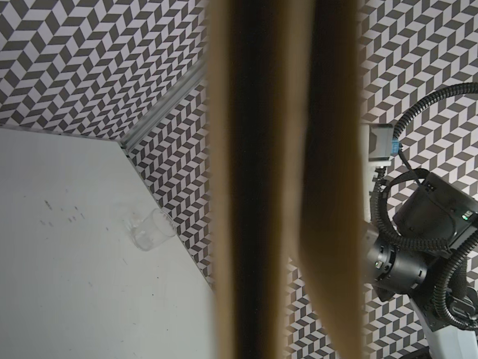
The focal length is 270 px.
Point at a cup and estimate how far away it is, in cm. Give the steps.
Position in the image: (155, 230)
Endpoints: (144, 219), (161, 243)
Size in the image = √((161 - 144)² + (243 - 219)²) = 29 px
True size ≈ 6.6 cm
Depth = focal length × true size / size in the image = 270 × 6.6 / 29 = 61.4 cm
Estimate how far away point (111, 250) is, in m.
0.573
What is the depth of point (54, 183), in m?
0.540
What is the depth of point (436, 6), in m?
0.608
